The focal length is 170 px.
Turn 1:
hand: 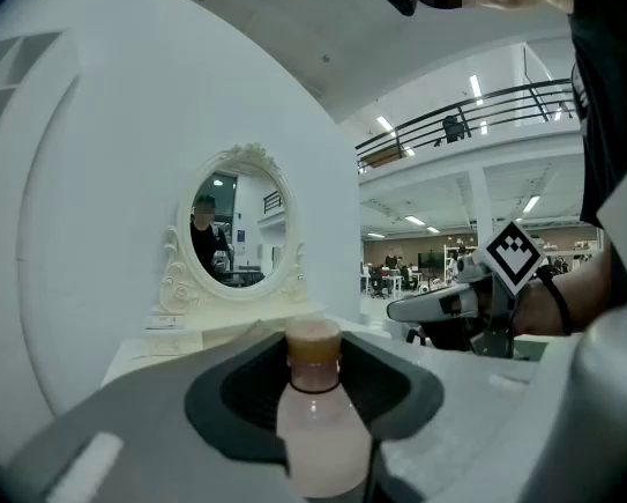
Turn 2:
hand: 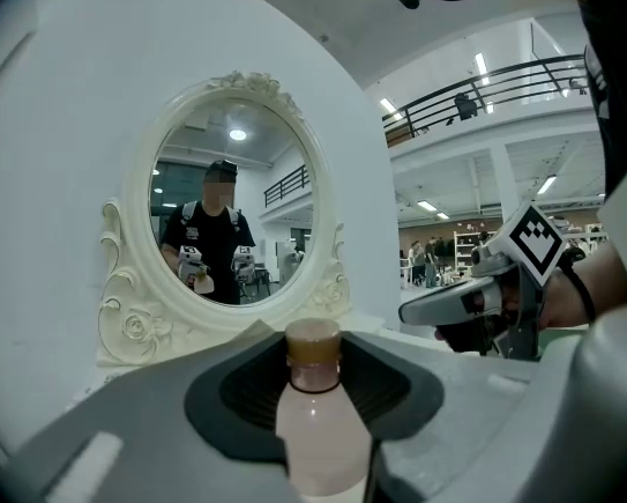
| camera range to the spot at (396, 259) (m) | 0.95 |
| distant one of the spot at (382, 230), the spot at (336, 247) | spot at (382, 230) |
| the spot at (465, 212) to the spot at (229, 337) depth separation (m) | 4.33 |
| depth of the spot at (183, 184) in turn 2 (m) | 0.31 |
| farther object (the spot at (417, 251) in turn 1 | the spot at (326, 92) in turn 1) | spot at (417, 251) in turn 1 |
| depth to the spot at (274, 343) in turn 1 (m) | 0.08 |
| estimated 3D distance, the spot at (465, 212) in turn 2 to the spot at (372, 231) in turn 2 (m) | 6.30 |
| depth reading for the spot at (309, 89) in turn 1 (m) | 3.38 |
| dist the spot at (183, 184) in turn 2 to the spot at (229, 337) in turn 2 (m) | 0.34 |
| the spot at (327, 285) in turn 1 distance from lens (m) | 1.04 |
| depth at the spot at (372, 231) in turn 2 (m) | 0.76 |
